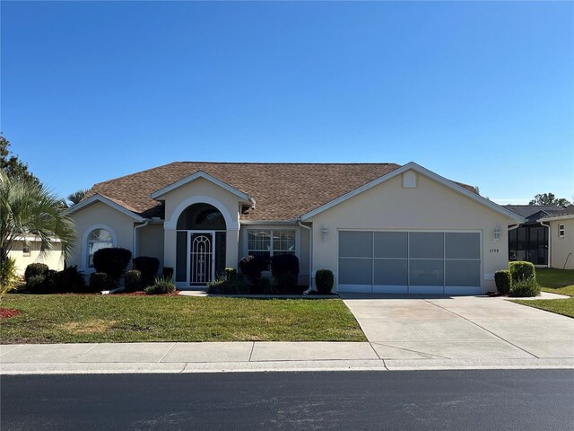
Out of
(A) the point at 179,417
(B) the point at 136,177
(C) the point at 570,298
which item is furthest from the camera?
(B) the point at 136,177

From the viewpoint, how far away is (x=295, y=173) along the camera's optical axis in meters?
24.9

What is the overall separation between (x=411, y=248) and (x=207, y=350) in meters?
11.1

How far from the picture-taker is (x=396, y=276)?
1767 centimetres

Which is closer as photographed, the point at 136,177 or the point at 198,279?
the point at 198,279

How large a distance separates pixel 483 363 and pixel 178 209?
522 inches

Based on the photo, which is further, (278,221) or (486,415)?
(278,221)

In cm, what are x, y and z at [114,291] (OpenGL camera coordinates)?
(-624, -274, -1681)

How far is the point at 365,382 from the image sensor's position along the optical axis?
6.78 metres

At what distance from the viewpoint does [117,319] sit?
1131cm

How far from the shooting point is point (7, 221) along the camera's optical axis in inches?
482

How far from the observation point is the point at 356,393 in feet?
20.7

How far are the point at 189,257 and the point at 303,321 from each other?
8.79 m

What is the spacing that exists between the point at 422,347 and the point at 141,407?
542 cm

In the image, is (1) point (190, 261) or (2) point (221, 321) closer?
(2) point (221, 321)

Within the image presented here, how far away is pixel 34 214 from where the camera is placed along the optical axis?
12.7 m

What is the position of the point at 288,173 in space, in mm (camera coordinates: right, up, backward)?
(72, 2236, -24922)

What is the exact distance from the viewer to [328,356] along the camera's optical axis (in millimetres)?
8180

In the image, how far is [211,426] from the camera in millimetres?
5199

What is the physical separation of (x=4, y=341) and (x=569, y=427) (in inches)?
380

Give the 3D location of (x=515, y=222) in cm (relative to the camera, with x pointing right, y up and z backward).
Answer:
(849, -25, -1730)

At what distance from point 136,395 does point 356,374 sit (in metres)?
3.23

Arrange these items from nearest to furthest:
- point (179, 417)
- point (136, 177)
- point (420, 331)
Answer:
point (179, 417), point (420, 331), point (136, 177)
